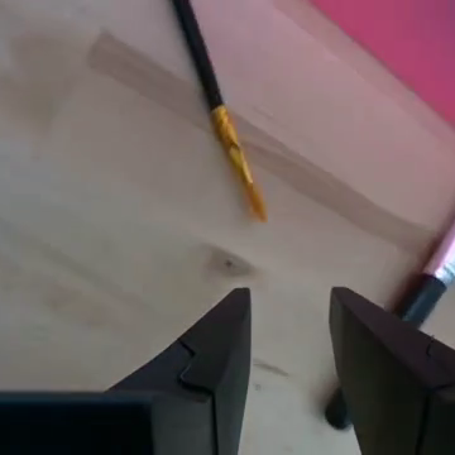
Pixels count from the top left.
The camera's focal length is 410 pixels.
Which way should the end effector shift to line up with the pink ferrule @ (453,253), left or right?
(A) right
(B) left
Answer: (A) right
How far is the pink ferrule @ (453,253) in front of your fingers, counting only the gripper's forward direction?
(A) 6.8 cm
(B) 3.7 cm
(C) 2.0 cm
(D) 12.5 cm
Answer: (A) 6.8 cm
